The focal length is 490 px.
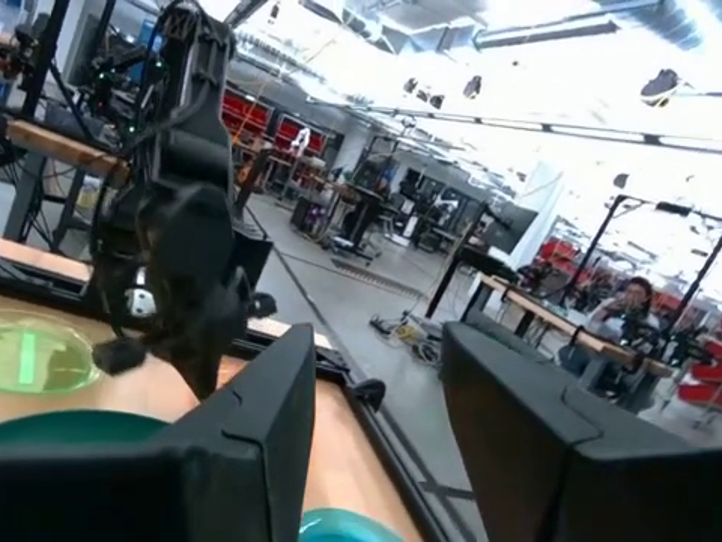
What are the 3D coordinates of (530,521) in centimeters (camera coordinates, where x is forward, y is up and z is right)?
(7.0, -3.5, 2.4)

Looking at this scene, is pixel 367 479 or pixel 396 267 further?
pixel 396 267

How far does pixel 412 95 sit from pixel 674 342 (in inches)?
145.78

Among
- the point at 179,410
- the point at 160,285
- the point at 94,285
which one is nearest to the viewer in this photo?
the point at 160,285

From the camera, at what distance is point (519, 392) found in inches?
2.89

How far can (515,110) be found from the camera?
5.417m

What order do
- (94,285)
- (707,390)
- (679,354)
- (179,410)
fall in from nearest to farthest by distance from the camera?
(179,410) → (94,285) → (679,354) → (707,390)

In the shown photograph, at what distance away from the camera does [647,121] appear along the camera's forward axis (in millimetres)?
4660

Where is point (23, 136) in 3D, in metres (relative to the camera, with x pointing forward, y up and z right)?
(1.600, 0.467, -1.171)

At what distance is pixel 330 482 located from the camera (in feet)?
1.732

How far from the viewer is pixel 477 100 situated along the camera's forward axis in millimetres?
5539

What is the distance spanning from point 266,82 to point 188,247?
17.932ft

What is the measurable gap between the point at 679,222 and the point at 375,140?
317.6 centimetres

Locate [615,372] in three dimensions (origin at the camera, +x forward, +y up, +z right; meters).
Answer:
(3.298, -0.665, 1.664)

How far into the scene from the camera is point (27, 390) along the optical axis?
1.443ft

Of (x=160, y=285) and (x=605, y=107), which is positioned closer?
(x=160, y=285)

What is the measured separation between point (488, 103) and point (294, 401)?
591.7cm

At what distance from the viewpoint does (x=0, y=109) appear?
1700 mm

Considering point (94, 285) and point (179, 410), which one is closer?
point (179, 410)

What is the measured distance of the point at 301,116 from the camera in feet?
18.200

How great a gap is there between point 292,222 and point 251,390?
5.818m

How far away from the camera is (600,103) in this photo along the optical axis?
16.009ft

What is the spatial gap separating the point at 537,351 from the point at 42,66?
11.155 feet
